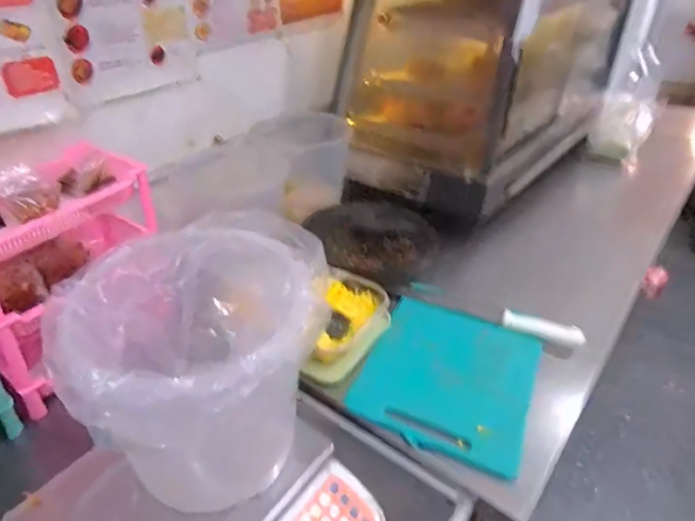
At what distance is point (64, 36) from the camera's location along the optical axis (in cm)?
73.7

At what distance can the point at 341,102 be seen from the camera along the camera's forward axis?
1.258 metres

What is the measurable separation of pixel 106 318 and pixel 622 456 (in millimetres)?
1708

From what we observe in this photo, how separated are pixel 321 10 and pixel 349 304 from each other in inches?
31.71

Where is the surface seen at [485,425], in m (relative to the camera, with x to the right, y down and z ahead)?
(0.192, 0.237, 0.760)

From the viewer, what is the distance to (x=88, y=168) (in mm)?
765

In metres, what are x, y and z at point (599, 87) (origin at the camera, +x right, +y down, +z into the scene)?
(0.753, -0.536, 1.600)

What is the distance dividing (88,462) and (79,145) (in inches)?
21.68

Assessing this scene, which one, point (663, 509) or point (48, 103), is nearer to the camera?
point (48, 103)

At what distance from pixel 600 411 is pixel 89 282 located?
179.6 cm

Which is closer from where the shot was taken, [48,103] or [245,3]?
[48,103]

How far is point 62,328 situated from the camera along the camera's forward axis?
1.489 feet

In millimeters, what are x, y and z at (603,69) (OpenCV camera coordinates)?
(753, -580, 1572)

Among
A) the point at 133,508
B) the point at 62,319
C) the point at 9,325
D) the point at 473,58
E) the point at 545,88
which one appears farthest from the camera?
the point at 545,88

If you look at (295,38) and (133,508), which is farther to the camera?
(295,38)

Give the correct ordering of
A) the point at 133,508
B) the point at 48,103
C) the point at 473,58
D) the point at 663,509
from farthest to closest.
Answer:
the point at 663,509 → the point at 473,58 → the point at 48,103 → the point at 133,508

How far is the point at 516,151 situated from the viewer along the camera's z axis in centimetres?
125.5

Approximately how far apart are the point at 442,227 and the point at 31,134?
85.9cm

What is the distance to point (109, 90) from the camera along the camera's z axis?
83.5cm

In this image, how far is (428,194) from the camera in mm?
1180

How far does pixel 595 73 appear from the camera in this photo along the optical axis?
1584 mm

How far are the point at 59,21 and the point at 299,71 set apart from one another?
66.6 cm

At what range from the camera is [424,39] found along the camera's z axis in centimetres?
116.6
